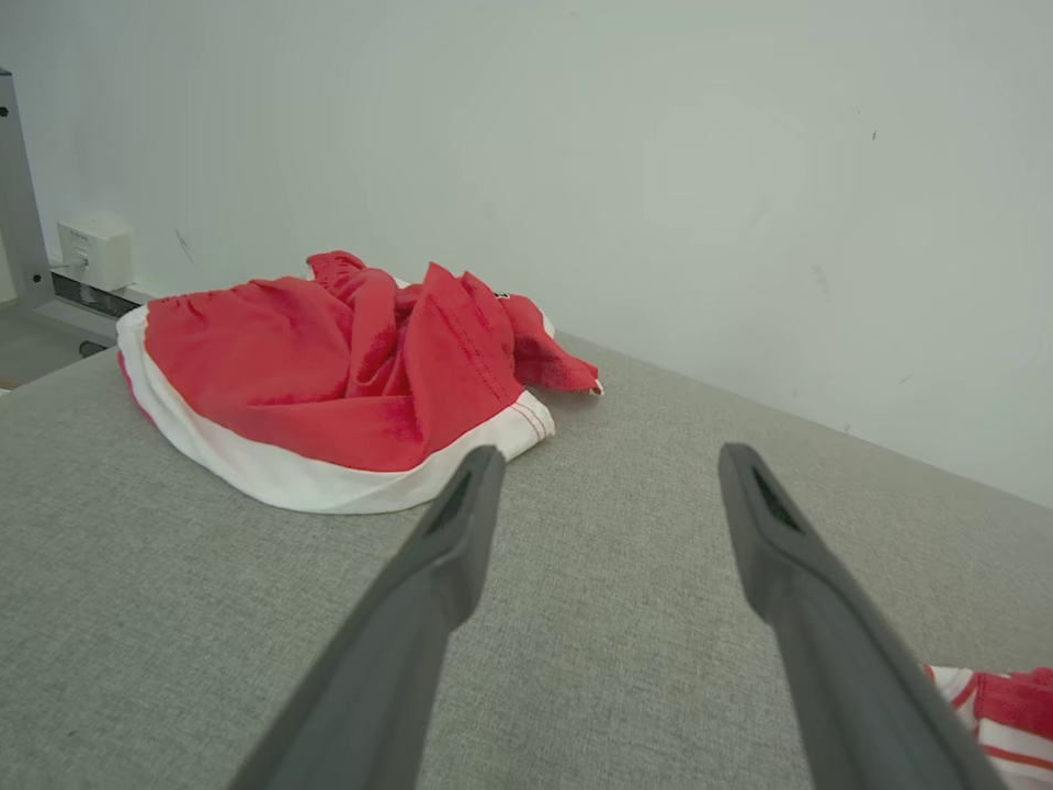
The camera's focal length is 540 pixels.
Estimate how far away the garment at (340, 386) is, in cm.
26.7
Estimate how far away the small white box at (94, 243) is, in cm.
79.5
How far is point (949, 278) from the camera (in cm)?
63.4
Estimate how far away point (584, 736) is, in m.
0.18
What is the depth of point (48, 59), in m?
0.69
